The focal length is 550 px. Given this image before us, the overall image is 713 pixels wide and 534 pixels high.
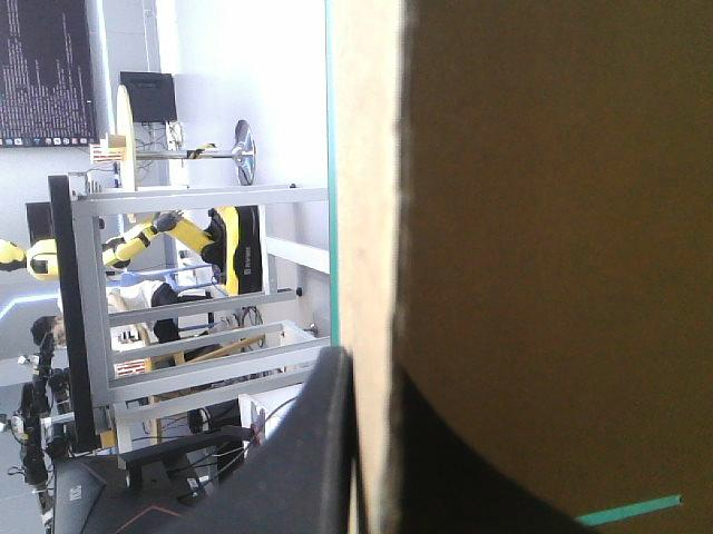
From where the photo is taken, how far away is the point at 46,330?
85.15 inches

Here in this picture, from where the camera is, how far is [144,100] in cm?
403.1

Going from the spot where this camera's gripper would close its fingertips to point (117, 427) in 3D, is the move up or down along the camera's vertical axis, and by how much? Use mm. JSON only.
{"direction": "down", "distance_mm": 481}

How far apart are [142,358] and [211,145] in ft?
4.789

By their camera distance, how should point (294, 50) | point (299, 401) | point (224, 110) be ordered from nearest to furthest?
point (299, 401)
point (294, 50)
point (224, 110)

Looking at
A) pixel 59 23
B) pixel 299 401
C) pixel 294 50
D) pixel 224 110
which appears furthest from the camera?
pixel 59 23

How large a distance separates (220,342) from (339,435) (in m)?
2.438

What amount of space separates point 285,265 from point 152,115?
2.201 m

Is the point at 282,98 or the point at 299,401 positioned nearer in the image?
the point at 299,401

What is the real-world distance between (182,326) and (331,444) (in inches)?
117.71

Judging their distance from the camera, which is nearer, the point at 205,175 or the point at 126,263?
the point at 126,263

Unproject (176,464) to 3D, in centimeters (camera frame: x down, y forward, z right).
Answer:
(54.1, 133.2, -42.0)

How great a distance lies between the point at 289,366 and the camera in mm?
1762

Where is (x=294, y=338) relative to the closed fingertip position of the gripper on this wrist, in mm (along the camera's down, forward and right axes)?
(367, 2084, -231)

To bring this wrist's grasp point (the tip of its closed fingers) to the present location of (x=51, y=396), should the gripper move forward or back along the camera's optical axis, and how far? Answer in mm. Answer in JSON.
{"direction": "forward", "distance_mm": 1627}

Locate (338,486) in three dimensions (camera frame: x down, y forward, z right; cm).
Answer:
(3.1, 7.0, -0.2)

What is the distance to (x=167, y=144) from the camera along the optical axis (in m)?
4.062

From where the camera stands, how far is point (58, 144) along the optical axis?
4.143 meters

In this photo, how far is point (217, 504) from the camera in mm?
64

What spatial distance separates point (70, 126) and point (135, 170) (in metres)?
1.918

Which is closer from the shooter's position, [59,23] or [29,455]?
[29,455]

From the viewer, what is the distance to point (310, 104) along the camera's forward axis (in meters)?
2.120

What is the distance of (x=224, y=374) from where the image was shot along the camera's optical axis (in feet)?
5.390

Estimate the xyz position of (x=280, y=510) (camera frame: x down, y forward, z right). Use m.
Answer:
(0.030, 0.062, -0.008)

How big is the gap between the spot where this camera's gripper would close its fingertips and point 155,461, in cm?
134.8

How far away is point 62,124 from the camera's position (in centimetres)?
413.5

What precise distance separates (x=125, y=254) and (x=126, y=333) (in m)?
0.384
